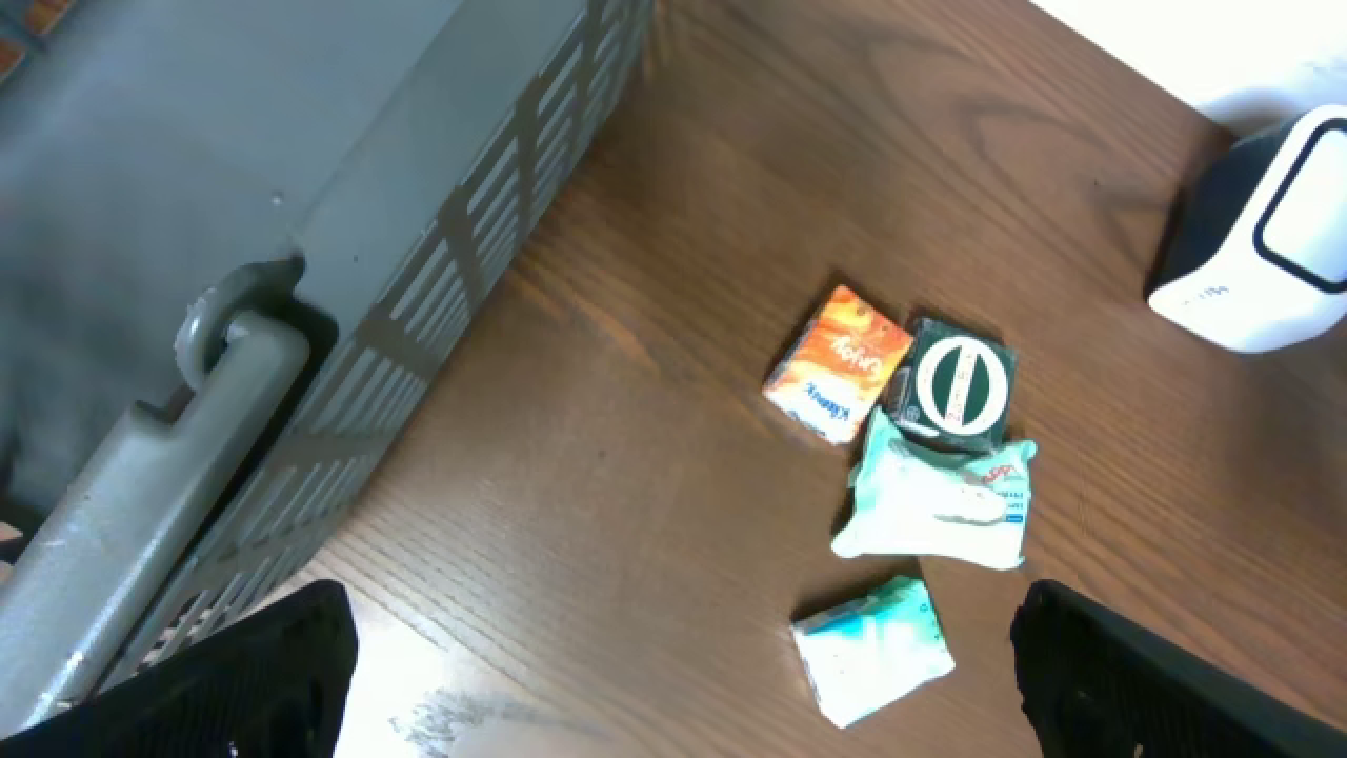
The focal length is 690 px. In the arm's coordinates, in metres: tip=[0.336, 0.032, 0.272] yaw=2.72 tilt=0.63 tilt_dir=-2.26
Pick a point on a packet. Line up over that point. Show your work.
Packet: pixel (941, 502)
Going straight down, the gripper lands at: (577, 520)
Offset right in the image ≈ 0.191 m
Offset up in the image ≈ 0.011 m
Image right, in the arm's axes = (cos(yaw), sin(yaw)) = (cos(2.72), sin(2.72)) = (-0.912, 0.409)
Image up, in the arm's axes = (-sin(yaw), cos(yaw)) = (-0.409, -0.912)
Move = offset right × image right + offset up × image up = 0.191 × (-0.912, 0.409) + 0.011 × (-0.409, -0.912) = (-0.179, 0.068) m
Target = tip + move = (0.336, 0.032) + (-0.179, 0.068) = (0.157, 0.100) m
Distance to move = √((-0.179)² + 0.068²) = 0.191 m
Already lined up (within 0.02 m)? 0.191 ≥ 0.02, so no
